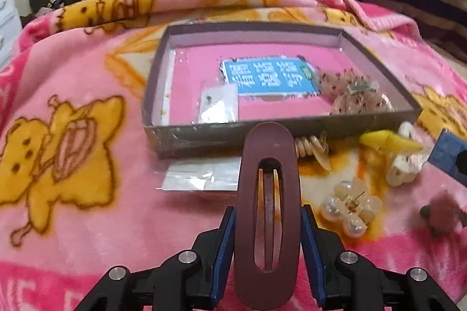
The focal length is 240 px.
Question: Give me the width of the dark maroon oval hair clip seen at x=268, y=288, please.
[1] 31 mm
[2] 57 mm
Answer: [1] 31 mm

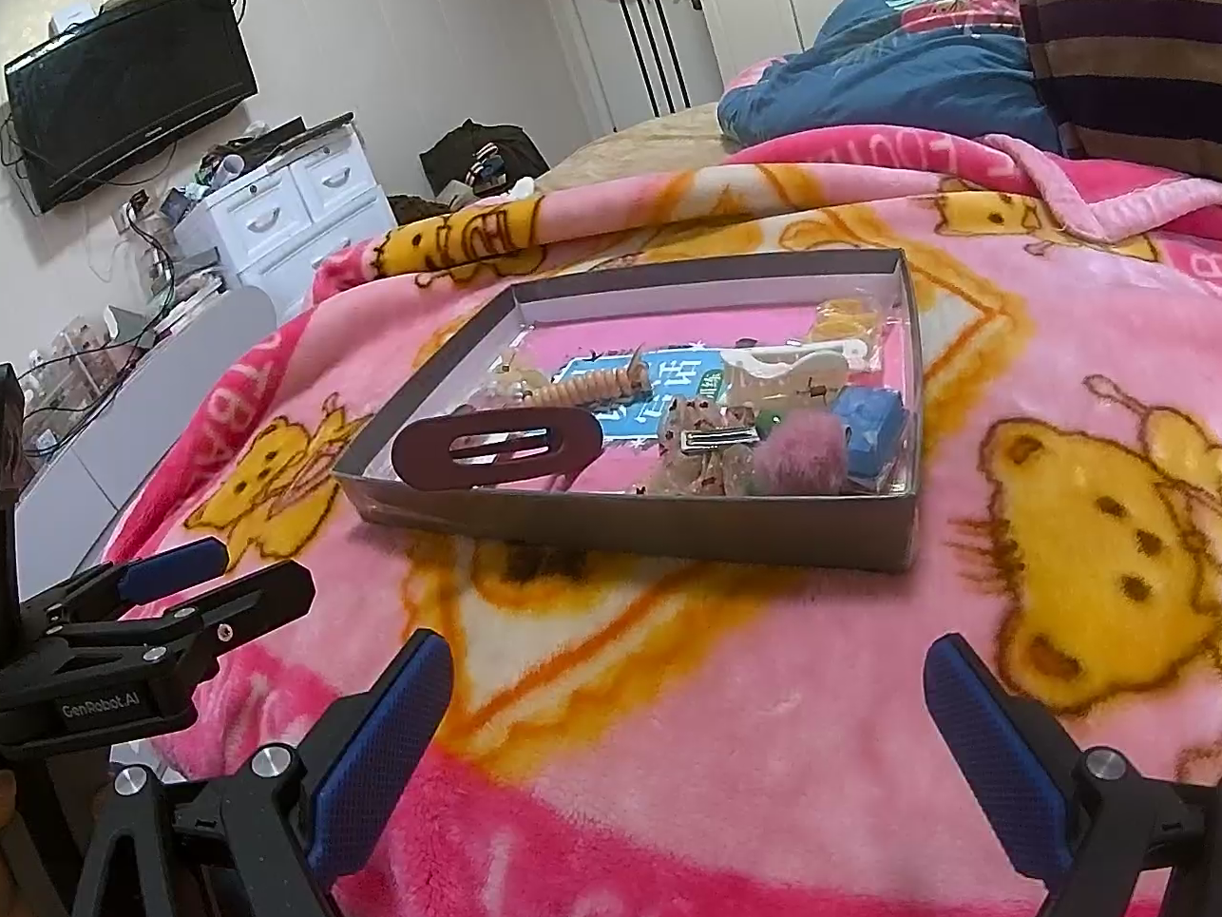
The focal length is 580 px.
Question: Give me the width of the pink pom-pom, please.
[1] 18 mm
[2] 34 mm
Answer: [2] 34 mm

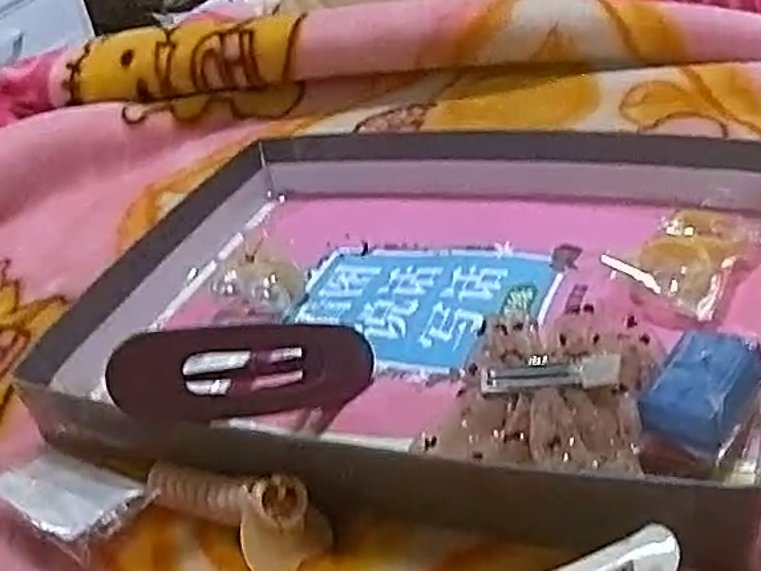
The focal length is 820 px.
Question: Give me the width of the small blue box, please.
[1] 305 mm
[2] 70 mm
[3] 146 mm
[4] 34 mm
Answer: [4] 34 mm

